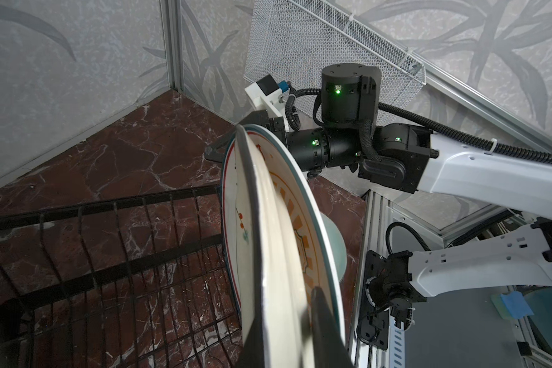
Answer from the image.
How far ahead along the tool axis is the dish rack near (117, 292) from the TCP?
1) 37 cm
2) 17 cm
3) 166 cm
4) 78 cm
2)
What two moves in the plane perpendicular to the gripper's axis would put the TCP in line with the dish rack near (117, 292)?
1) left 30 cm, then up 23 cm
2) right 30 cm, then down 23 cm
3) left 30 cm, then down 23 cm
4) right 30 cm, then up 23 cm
3)
